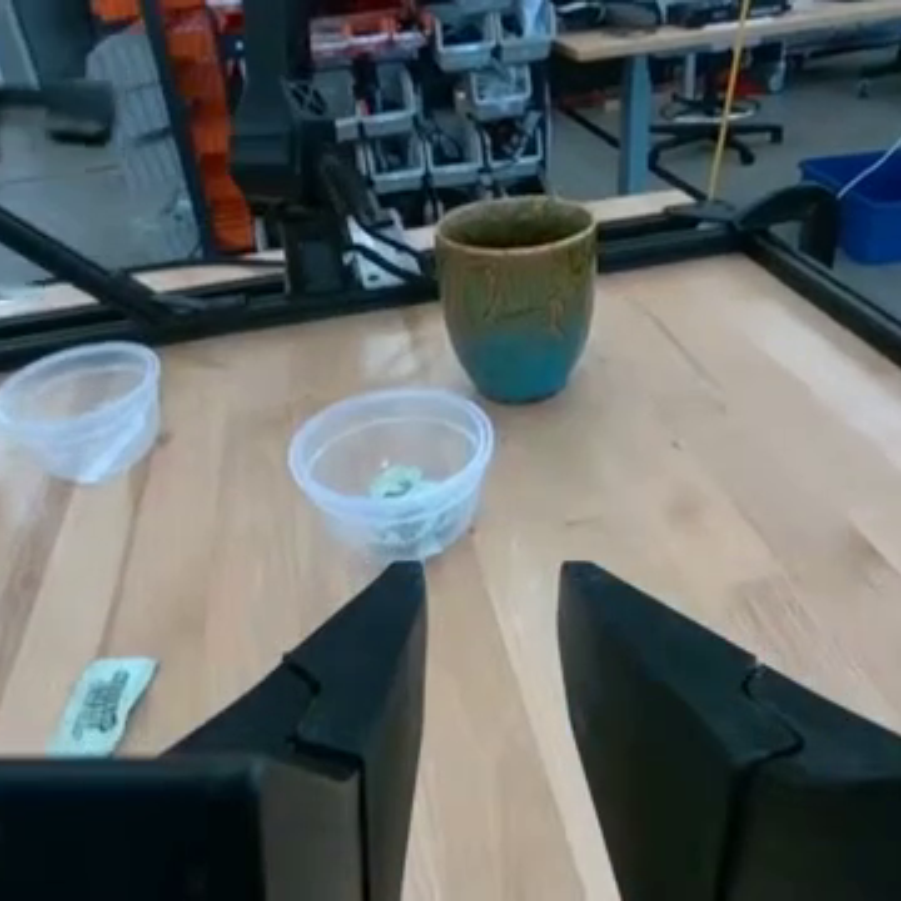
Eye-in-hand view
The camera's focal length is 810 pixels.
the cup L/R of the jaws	right
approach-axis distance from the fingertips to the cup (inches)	15
